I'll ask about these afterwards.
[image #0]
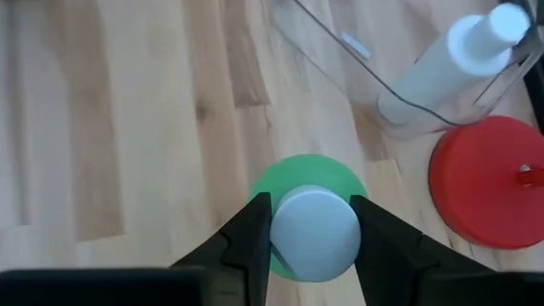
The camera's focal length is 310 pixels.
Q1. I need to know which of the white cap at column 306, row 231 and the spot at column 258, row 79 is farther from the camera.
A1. the spot at column 258, row 79

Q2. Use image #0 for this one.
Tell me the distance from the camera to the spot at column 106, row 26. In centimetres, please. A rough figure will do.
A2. 36 centimetres

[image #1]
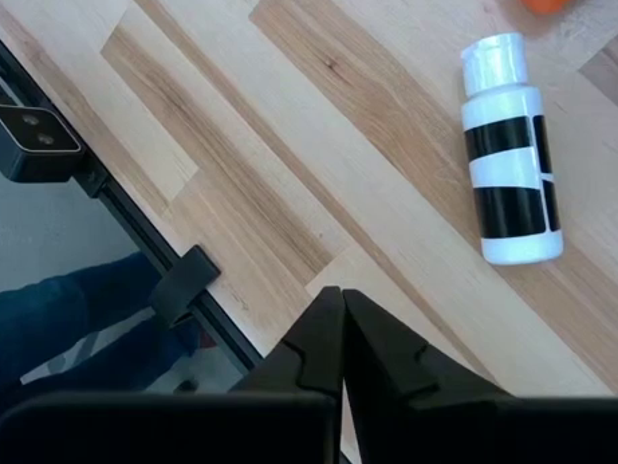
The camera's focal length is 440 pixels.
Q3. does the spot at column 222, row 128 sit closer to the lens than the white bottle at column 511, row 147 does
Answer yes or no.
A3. no

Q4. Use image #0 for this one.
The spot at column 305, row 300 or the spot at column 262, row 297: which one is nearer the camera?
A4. the spot at column 262, row 297

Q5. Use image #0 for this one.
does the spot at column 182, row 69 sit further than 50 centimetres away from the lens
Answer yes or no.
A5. no

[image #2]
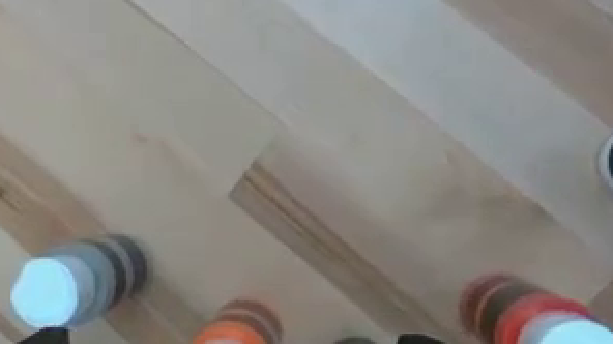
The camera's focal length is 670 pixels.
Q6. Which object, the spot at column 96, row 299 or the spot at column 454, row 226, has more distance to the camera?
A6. the spot at column 454, row 226

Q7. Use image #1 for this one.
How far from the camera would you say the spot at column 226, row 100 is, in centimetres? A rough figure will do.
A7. 26 centimetres

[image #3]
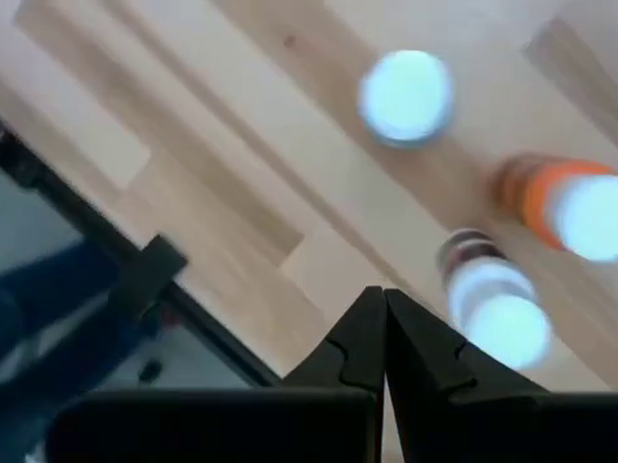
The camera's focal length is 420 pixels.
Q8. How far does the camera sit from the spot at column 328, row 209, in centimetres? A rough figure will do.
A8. 24 centimetres

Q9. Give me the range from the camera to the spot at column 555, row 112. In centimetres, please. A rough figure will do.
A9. 20 centimetres

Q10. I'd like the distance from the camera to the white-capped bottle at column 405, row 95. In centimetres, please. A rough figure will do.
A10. 12 centimetres

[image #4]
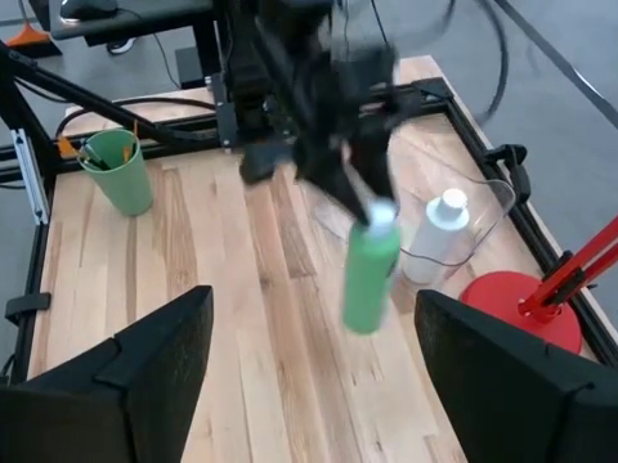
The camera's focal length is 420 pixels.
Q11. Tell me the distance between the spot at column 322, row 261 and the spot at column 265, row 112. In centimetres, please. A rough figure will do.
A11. 29 centimetres

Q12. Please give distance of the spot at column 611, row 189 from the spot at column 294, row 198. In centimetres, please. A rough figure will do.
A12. 177 centimetres

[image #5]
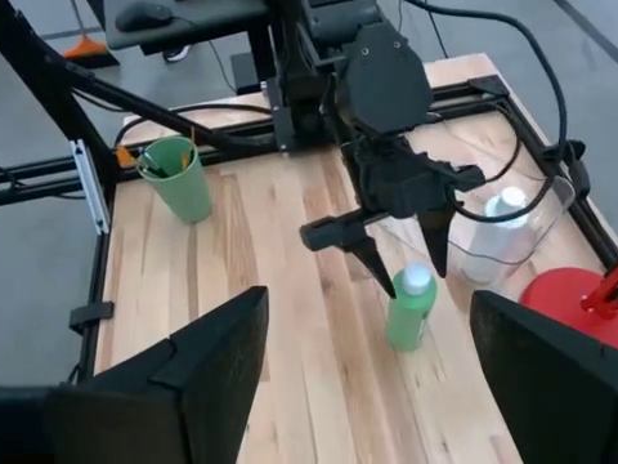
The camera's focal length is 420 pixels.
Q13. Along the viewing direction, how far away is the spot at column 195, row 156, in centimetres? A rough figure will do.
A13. 61 centimetres

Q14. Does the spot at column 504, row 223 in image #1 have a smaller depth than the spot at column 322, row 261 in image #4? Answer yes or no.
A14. yes

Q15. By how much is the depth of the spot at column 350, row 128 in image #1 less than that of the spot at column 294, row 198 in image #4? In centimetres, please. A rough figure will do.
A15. 45 centimetres

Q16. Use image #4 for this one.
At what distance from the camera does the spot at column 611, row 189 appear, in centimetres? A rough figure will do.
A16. 187 centimetres

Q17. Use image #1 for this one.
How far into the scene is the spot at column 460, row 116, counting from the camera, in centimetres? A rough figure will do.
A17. 22 centimetres

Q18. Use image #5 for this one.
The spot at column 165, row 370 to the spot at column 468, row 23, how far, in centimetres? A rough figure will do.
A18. 292 centimetres

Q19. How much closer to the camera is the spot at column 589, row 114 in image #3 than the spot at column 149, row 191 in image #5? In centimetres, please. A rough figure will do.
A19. 55 centimetres

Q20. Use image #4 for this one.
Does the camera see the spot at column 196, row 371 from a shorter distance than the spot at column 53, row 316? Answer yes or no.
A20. yes

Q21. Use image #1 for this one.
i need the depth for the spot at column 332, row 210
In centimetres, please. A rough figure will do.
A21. 25 centimetres

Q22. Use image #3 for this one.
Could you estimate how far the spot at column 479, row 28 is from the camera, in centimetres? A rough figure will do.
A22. 20 centimetres

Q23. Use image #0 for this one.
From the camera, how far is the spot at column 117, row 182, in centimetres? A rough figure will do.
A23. 33 centimetres

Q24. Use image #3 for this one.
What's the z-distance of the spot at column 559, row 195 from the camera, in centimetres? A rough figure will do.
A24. 13 centimetres

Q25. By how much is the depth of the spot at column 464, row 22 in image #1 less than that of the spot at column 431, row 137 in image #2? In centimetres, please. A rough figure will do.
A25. 11 centimetres

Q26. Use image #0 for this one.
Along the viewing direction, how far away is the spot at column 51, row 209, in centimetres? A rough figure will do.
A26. 32 centimetres

